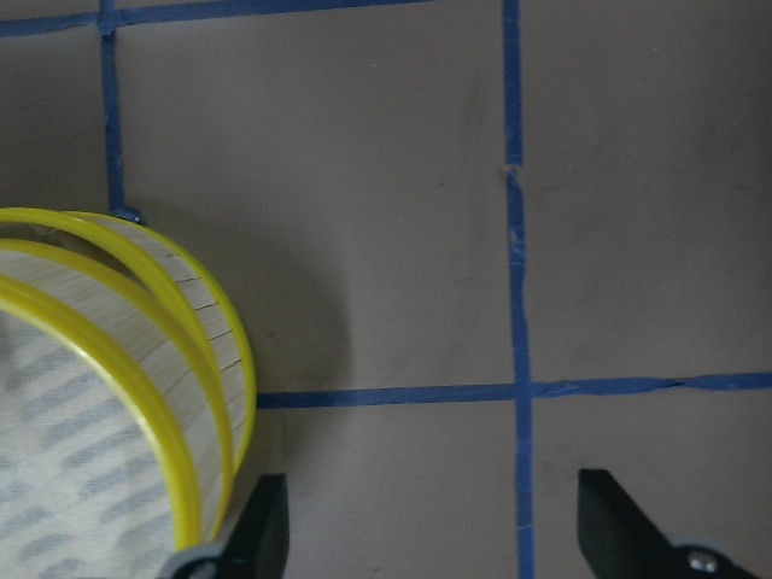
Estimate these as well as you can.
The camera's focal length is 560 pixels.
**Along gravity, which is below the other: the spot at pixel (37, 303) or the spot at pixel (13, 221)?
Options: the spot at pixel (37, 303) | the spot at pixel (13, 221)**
the spot at pixel (13, 221)

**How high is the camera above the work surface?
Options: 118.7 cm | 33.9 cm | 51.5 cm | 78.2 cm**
33.9 cm

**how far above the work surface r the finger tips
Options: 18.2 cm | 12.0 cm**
18.2 cm

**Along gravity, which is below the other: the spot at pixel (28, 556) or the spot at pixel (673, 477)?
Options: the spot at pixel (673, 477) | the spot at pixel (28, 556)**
the spot at pixel (673, 477)

